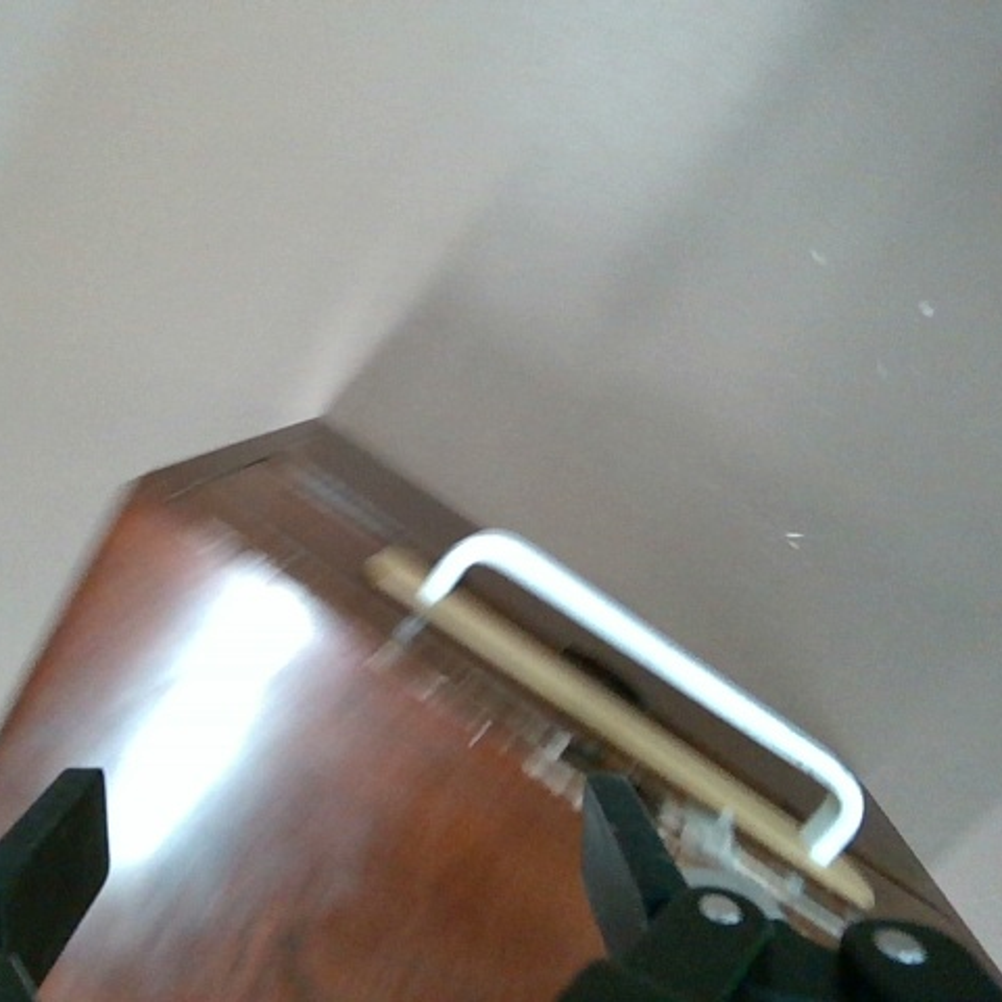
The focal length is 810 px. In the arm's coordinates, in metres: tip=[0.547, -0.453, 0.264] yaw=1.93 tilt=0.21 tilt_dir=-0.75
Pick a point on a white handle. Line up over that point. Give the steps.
White handle: at (493, 547)
Where the gripper would land: (400, 690)
Gap right in the picture ≈ 0.023 m
Gap up in the picture ≈ 0.029 m
Picture right, in the arm's axes = (cos(yaw), sin(yaw)) = (cos(1.93), sin(1.93)) = (-0.352, 0.936)
Picture up, in the arm's axes = (-sin(yaw), cos(yaw)) = (-0.936, -0.352)
Move = gap right × picture right + gap up × picture up = 0.023 × (-0.352, 0.936) + 0.029 × (-0.936, -0.352) = (-0.035, 0.011) m
New position = tip + move = (0.547, -0.453) + (-0.035, 0.011) = (0.512, -0.442) m
Length of the move = √((-0.035)² + 0.011²) = 0.037 m
Already lined up (within 0.02 m)? 0.037 ≥ 0.02, so no
